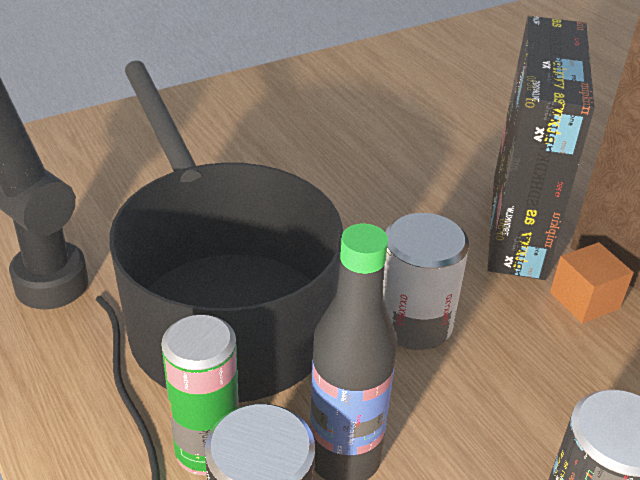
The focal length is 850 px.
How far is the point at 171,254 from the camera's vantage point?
2.762 ft

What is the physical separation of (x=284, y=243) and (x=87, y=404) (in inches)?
9.71

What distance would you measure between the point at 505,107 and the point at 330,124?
9.43 inches

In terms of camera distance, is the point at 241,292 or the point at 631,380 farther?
the point at 241,292

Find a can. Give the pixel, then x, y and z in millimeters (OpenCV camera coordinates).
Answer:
[424, 278], at (89, 33, 725)

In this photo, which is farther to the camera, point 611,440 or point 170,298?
point 170,298

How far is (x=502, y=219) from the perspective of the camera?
829 mm

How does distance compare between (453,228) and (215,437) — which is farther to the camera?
(453,228)

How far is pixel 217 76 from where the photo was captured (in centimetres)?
116.2

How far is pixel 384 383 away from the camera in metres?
0.608

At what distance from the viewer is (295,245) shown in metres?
0.842

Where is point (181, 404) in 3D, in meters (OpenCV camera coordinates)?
(-0.101, 0.120, 0.620)

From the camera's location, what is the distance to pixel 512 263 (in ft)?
2.826

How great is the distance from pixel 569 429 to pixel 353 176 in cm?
46.6

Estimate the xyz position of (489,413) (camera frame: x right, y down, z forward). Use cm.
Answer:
(14.7, 15.0, 73.4)

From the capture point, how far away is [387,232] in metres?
0.747

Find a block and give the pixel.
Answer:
(591, 282)

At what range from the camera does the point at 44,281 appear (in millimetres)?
789

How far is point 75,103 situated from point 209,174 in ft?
6.270
